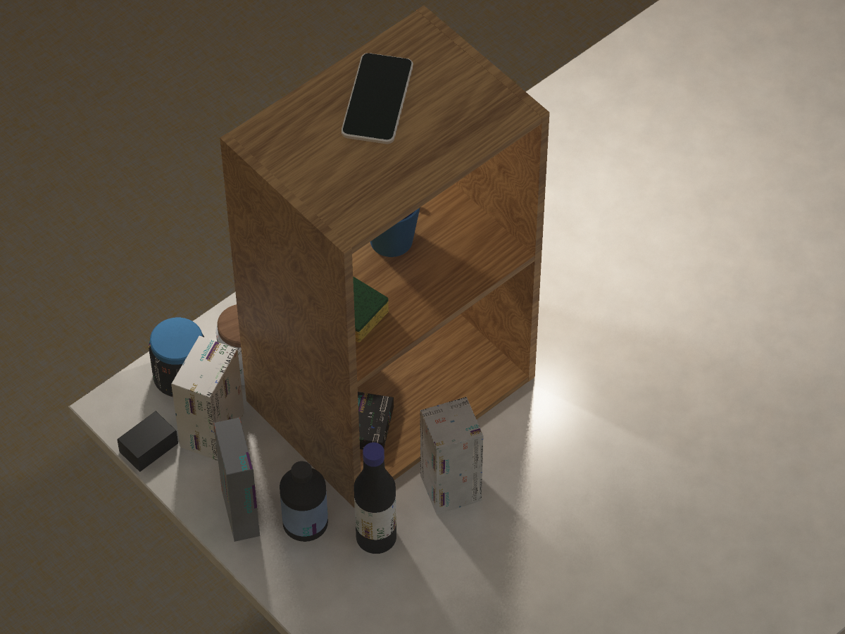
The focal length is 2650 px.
- If I'm looking through this camera, how far away is the phone at pixel (377,98) in feet? Round it.
- 12 feet
- In terms of distance from the camera, does the surface at (152,439) exceed the surface at (29,436)? Yes or no?
- no
- What's the depth to the box at pixel (236,479) in feet? Round it.
- 12 feet
- What is the depth value of the surface at (246,521) in feet? Round it.
- 13 feet
